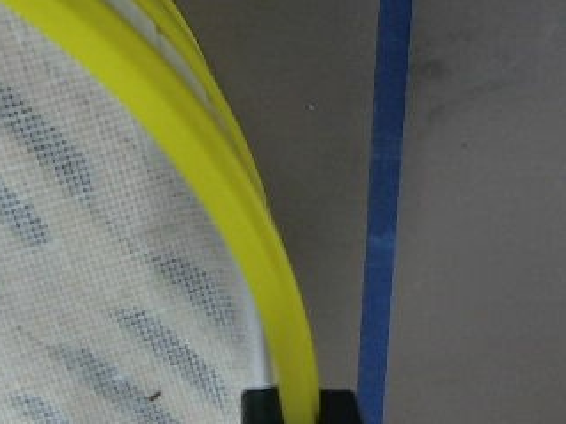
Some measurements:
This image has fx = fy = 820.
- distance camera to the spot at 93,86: 14.9cm
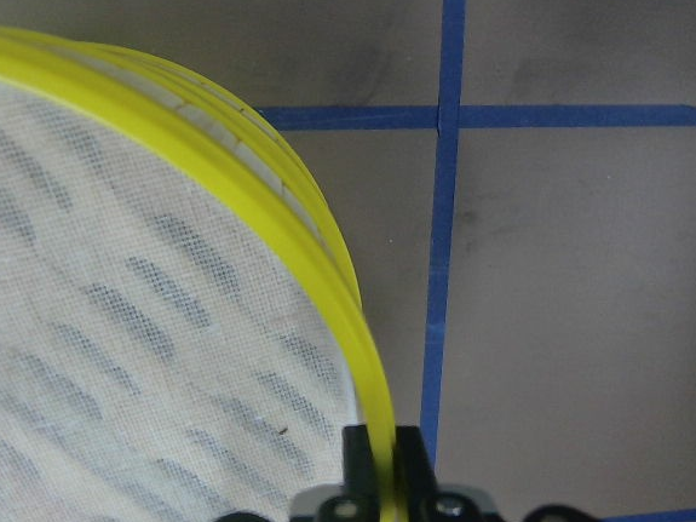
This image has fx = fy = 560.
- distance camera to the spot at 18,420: 18.0cm
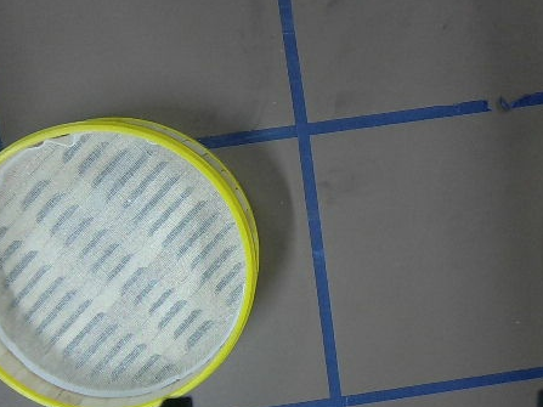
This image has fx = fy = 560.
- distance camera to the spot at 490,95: 44.4cm
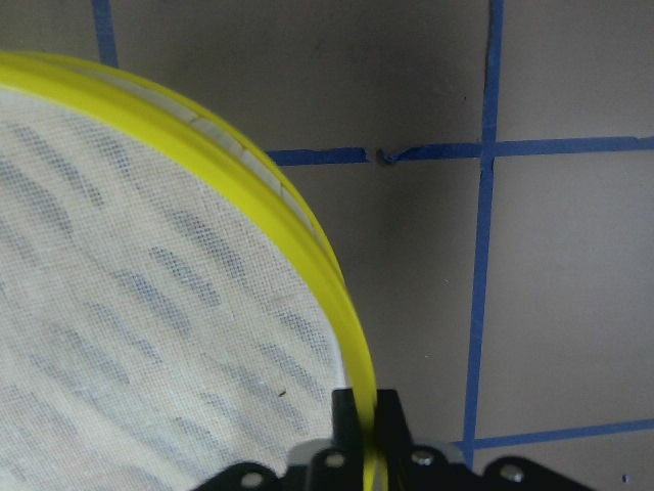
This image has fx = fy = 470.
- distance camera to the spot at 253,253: 15.5cm
